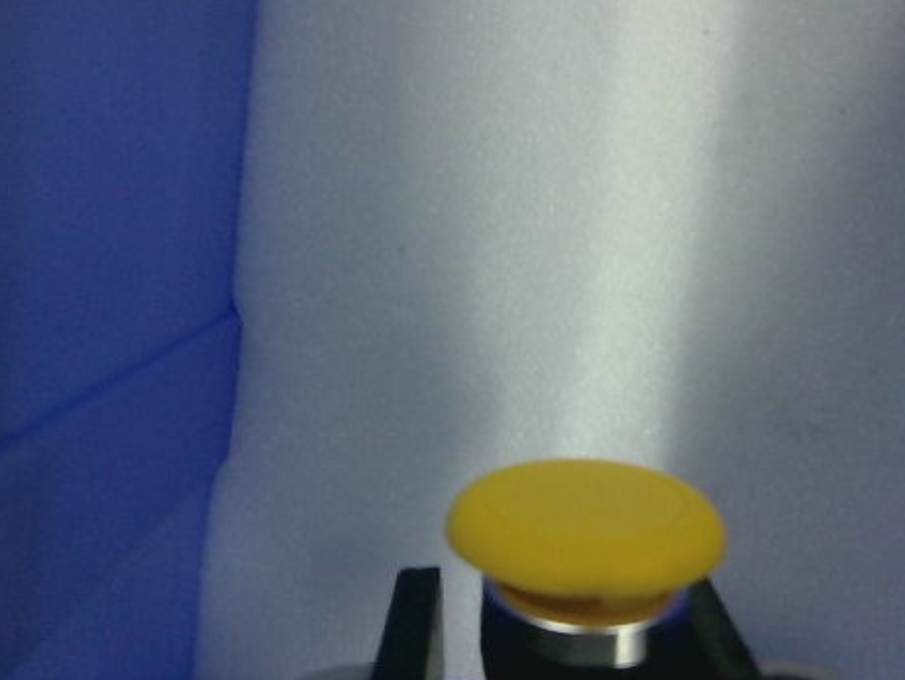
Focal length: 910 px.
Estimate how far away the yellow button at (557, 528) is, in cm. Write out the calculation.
Physical span ≈ 4.4 cm
Edges: (450, 511), (722, 556)
Apparent span = sqrt((722 - 450)^2 + (556 - 511)^2) = 276 px
Distance from the camera = focal length * physical span / apparent span = 910 * 4.4 / 276 = 14.5 cm
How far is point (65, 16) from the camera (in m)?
0.12
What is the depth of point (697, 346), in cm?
20.6
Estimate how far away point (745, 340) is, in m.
0.20
